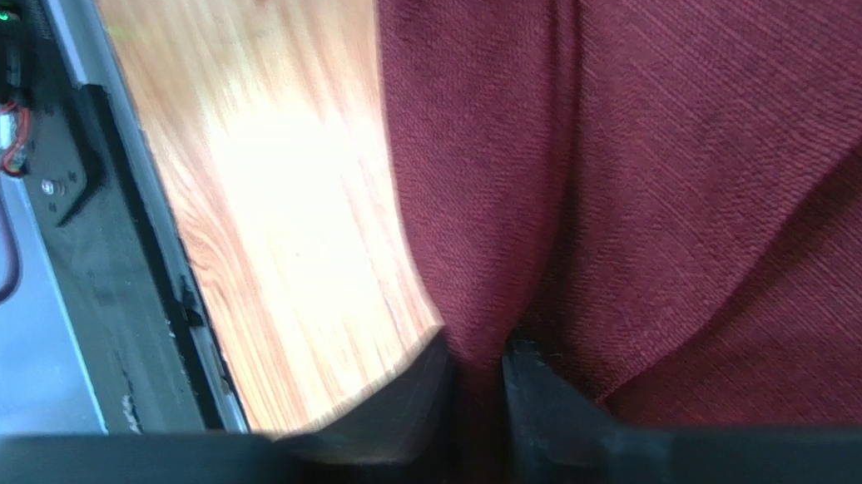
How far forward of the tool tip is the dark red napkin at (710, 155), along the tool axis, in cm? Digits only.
1.3

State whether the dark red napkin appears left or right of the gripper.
right

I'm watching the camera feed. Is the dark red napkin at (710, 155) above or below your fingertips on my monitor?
above

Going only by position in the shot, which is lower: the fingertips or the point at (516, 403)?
the point at (516, 403)

